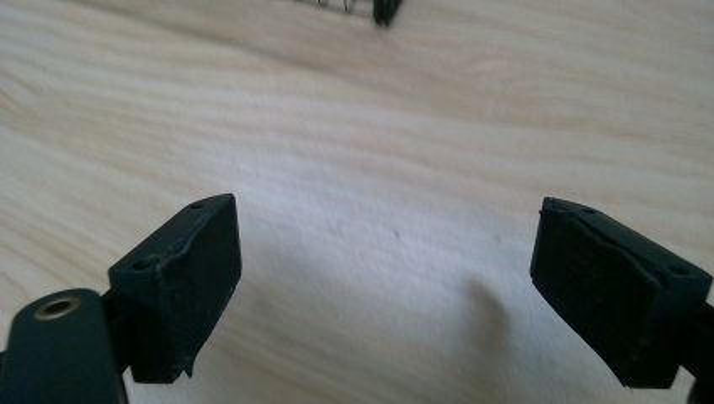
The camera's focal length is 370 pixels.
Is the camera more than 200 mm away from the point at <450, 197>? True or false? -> false
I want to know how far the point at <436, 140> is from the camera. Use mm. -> 138 mm
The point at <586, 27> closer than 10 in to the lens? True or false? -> true
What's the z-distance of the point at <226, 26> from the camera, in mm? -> 165 mm
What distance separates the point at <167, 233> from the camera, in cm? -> 7.2 cm
